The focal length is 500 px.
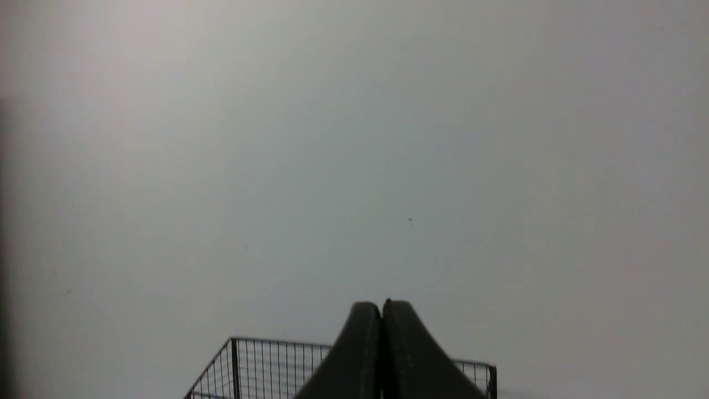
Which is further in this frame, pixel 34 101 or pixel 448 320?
pixel 34 101

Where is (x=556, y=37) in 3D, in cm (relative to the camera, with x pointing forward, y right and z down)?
(53.3, 20.2, -18.0)

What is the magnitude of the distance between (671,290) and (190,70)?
2.129ft

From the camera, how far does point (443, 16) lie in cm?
57.0

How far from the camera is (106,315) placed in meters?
0.819

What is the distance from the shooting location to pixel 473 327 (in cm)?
60.6

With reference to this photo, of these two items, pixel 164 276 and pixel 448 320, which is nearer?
pixel 448 320

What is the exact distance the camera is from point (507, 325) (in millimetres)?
591

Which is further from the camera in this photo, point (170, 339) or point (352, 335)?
point (170, 339)

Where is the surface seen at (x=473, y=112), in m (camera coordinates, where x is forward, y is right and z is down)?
(0.571, 0.123, -0.110)

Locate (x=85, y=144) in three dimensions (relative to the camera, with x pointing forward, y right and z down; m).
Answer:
(0.788, -0.436, -0.100)

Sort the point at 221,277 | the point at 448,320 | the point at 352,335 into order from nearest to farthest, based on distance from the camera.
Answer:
the point at 352,335 → the point at 448,320 → the point at 221,277

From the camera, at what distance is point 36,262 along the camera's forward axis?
2.824ft

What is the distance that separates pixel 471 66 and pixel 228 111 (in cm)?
33.0

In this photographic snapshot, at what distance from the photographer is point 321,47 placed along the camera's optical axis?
24.69 inches

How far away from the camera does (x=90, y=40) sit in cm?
76.2

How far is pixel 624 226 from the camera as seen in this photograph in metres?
0.533

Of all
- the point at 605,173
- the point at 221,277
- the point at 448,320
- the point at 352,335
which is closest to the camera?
the point at 352,335

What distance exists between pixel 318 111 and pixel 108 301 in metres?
0.479

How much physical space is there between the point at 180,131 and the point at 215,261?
0.194 m

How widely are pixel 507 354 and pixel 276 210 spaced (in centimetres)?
34.5

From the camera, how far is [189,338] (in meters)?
0.766

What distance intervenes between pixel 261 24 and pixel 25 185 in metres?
0.517
